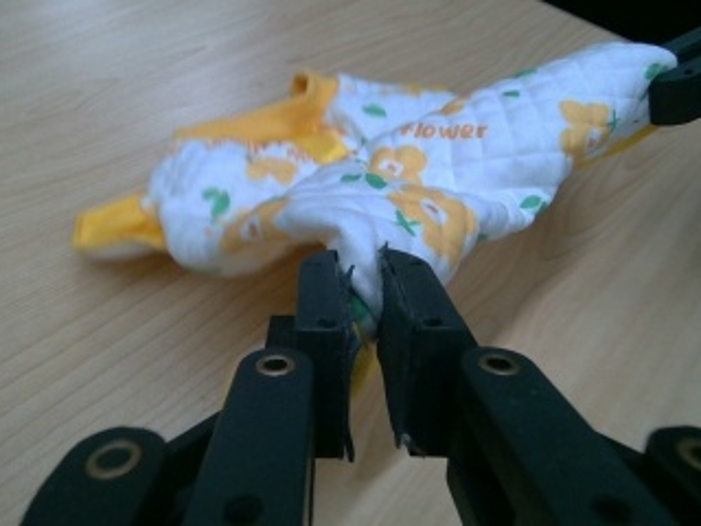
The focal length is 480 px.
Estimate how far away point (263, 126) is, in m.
0.246
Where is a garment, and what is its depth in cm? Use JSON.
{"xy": [415, 169], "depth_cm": 16.9}
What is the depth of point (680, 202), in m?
0.290
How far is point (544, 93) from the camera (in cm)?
17.6
